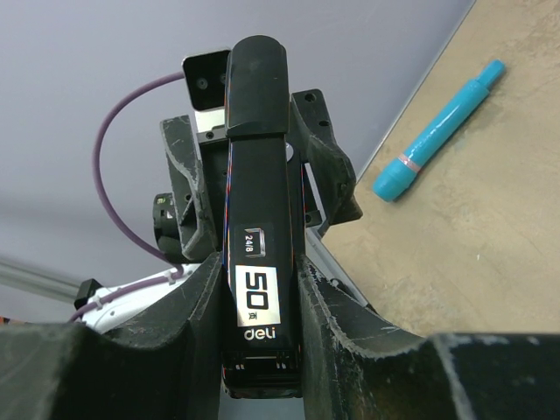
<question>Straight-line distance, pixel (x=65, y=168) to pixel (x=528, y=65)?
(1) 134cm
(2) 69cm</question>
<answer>2</answer>
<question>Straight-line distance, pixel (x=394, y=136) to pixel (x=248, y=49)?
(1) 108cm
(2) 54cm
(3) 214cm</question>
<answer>2</answer>
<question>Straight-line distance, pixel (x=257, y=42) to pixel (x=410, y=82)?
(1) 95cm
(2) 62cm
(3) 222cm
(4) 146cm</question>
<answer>2</answer>
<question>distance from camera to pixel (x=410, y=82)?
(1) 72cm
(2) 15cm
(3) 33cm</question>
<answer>1</answer>
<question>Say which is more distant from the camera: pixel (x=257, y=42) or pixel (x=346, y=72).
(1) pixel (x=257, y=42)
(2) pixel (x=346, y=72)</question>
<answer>2</answer>
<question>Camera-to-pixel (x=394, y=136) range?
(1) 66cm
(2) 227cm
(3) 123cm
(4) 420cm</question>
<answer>1</answer>
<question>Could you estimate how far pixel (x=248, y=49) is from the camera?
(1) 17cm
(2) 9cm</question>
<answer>1</answer>
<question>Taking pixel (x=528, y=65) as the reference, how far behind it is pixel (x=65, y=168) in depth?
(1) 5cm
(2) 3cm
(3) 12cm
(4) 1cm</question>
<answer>3</answer>
